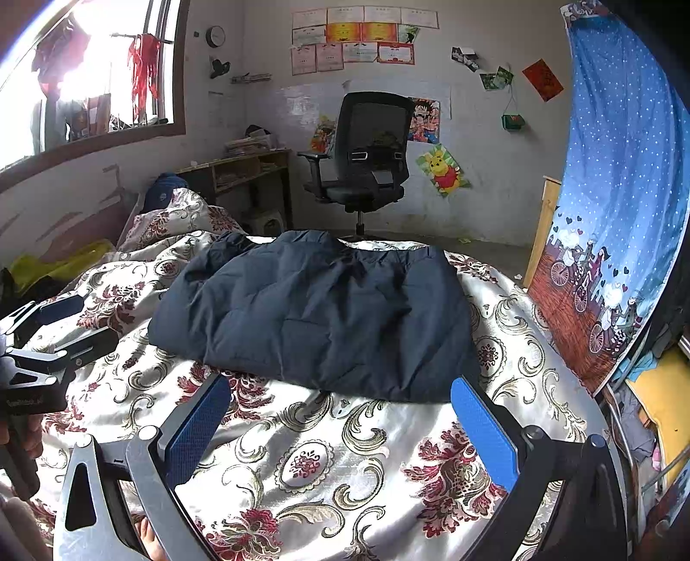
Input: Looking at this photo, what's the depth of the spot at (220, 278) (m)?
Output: 0.408 m
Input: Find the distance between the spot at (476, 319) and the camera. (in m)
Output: 0.424 m
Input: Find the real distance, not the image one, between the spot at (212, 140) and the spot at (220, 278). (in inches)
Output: 63.9 in
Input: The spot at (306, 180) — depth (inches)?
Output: 80.0 in
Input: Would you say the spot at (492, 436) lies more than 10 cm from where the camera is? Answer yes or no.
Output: no
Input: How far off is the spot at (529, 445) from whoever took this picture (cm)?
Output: 5.4 cm
